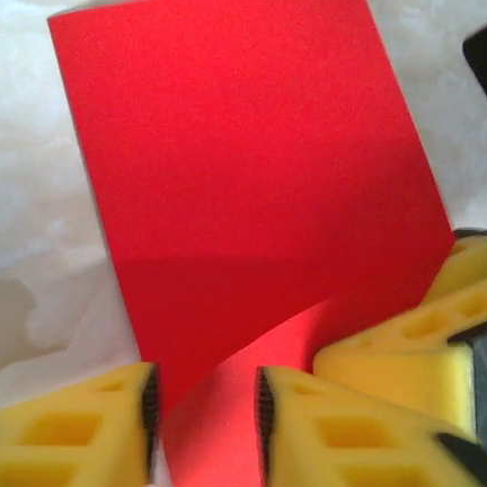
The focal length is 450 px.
The left/right displacement of the red paper located at (x=264, y=186) relative to the tool tip is 2 centimeters to the right.
The picture puts the red paper located at (x=264, y=186) at a depth of 14 centimeters.
The gripper, to aim squarely at the red paper located at (x=264, y=186), must move in the image up.
